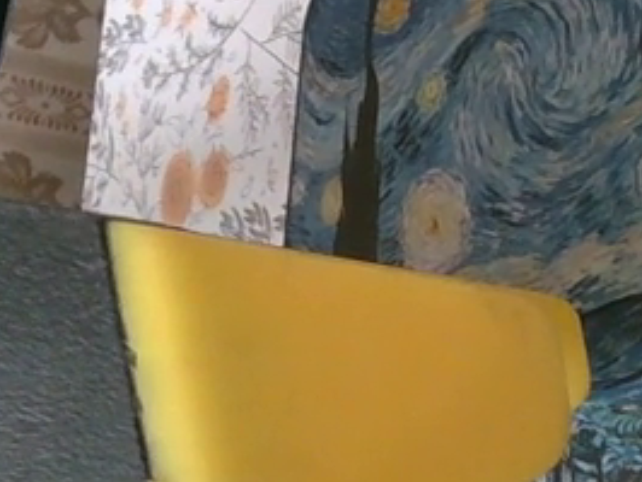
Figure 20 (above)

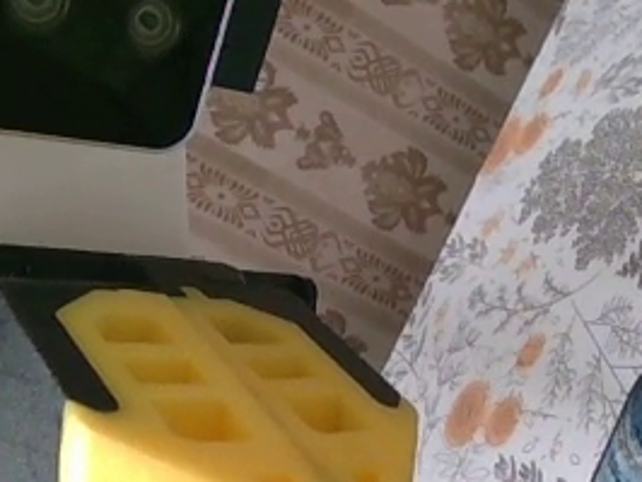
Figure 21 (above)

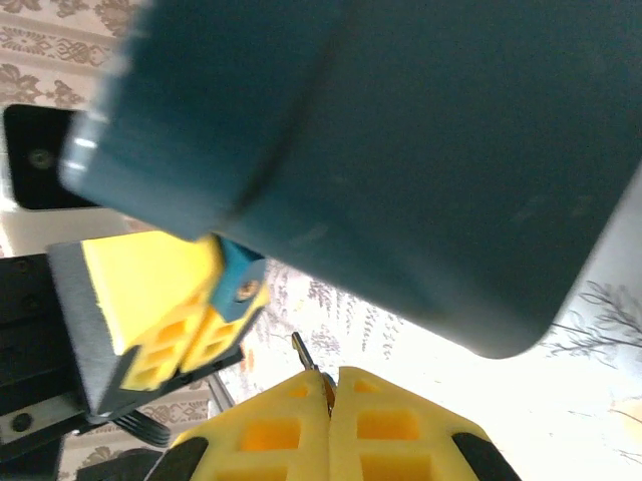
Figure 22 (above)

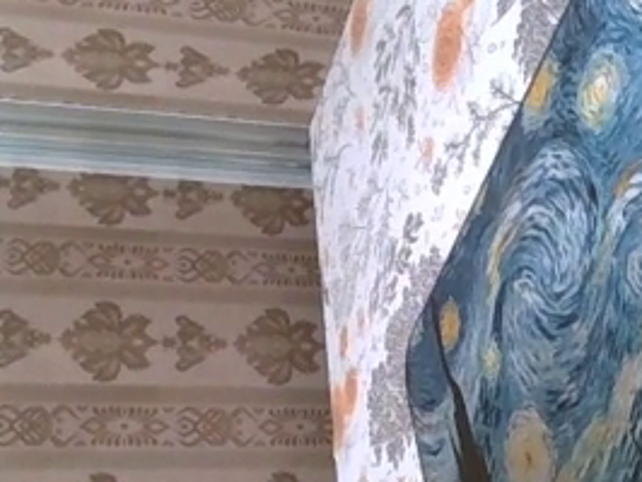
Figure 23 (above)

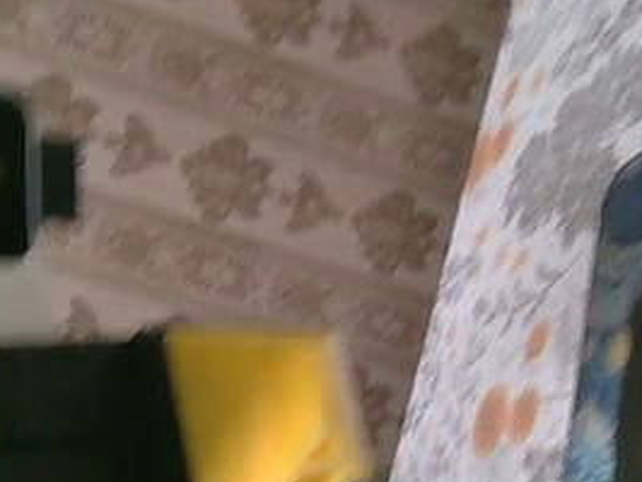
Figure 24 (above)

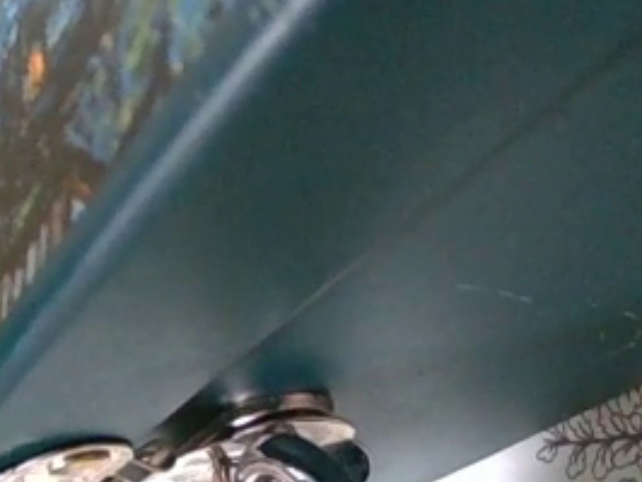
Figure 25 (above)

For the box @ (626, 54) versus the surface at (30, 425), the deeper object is the surface at (30, 425).
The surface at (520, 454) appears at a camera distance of 12.0 cm.
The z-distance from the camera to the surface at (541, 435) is 11.7 cm.
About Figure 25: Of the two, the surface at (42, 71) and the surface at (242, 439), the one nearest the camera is the surface at (42, 71).
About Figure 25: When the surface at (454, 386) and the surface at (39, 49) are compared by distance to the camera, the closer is the surface at (39, 49).
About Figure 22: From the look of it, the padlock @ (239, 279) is 10.8 cm from the camera.
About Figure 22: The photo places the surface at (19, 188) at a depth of 14.6 cm.
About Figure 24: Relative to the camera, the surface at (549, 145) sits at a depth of 54.0 cm.
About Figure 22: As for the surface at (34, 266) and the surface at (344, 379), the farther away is the surface at (34, 266).
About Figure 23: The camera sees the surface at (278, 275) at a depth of 81.2 cm.
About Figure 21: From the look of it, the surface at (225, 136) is 71.1 cm from the camera.
